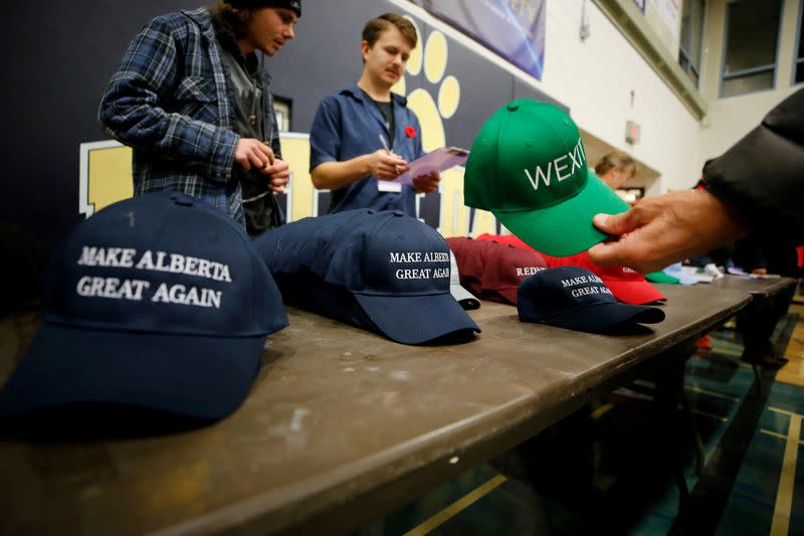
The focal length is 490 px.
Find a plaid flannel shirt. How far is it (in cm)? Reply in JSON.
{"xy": [177, 111], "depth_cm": 159.0}
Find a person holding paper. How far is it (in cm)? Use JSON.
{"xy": [370, 128], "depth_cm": 216.8}
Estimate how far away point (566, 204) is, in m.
1.355
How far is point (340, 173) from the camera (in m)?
1.909
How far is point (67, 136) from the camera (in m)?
1.930
